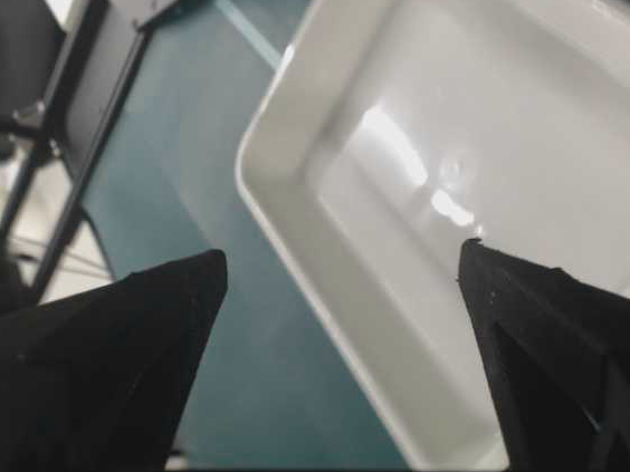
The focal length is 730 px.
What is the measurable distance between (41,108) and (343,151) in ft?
1.793

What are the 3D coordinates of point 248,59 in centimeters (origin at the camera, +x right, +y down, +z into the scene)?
(-5.2, -13.9, 57.3)

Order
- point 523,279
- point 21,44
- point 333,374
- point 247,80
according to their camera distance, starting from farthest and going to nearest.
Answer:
point 21,44, point 247,80, point 333,374, point 523,279

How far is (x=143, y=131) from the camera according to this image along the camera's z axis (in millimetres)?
693

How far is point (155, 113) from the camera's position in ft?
2.222

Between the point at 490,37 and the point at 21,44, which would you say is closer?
the point at 490,37

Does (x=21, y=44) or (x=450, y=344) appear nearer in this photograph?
(x=450, y=344)

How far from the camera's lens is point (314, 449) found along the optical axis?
46.0 centimetres

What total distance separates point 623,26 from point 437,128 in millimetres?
122

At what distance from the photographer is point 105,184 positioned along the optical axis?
74.1 centimetres

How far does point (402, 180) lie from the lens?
42.9 cm

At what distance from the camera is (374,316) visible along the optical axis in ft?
1.378

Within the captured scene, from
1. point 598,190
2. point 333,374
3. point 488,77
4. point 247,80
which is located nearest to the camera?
point 598,190

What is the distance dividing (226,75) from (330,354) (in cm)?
26.0

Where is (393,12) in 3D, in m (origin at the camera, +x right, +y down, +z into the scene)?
(0.049, -0.139, 0.453)

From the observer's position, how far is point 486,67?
0.393m

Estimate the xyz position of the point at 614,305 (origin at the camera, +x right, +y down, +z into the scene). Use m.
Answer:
(0.044, 0.010, 0.106)

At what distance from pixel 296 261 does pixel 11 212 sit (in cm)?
61.2

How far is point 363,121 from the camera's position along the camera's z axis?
18.18 inches

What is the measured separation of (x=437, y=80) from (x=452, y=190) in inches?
2.66

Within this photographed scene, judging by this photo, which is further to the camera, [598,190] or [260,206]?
[260,206]

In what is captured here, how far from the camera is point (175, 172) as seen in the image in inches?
25.11

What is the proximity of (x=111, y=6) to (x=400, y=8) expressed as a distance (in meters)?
0.449
